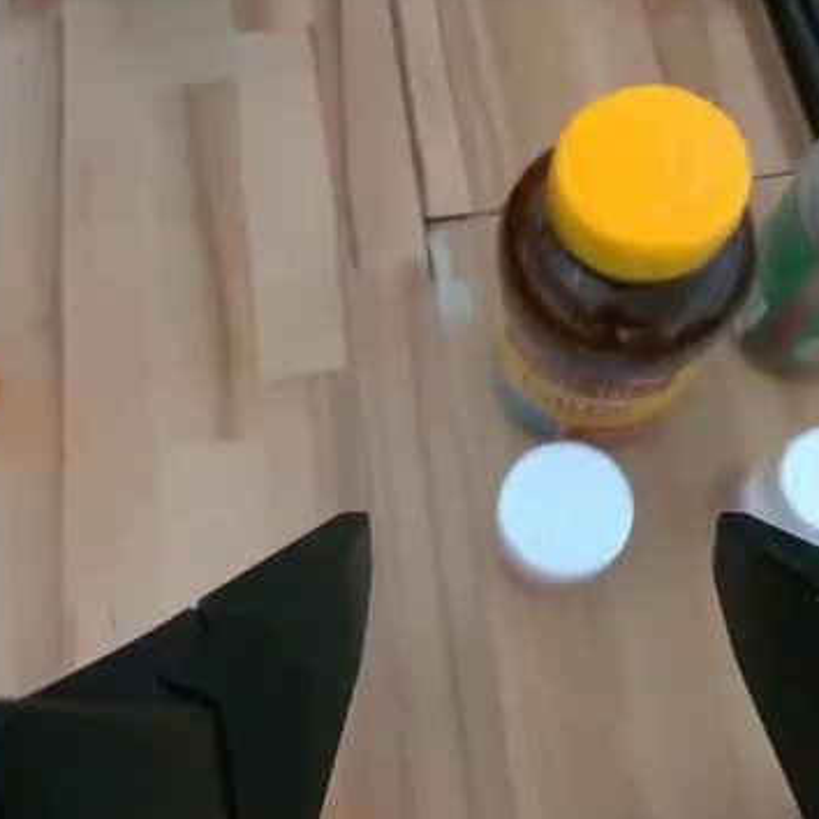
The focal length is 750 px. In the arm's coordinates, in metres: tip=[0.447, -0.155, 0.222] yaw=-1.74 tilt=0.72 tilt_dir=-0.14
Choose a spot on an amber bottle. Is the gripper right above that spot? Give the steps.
Amber bottle: at (632, 260)
Where the gripper would land: (522, 636)
Offset right in the picture: about 0.023 m
Offset up in the picture: about 0.075 m
Picture right, in the arm's axes = (cos(yaw), sin(yaw)) = (cos(-1.74), sin(-1.74)) = (-0.168, -0.986)
Picture up, in the arm's axes = (-sin(yaw), cos(yaw)) = (0.986, -0.168)
Move = offset right * picture right + offset up * picture up = 0.023 * (-0.168, -0.986) + 0.075 * (0.986, -0.168) = (0.070, -0.035) m
Goal = tip + move = (0.447, -0.155) + (0.070, -0.035) = (0.517, -0.190) m
Distance to move = sqrt(0.070^2 + (-0.035)^2) = 0.078 m
Lined up (within 0.02 m)? 0.078 >= 0.02, so no
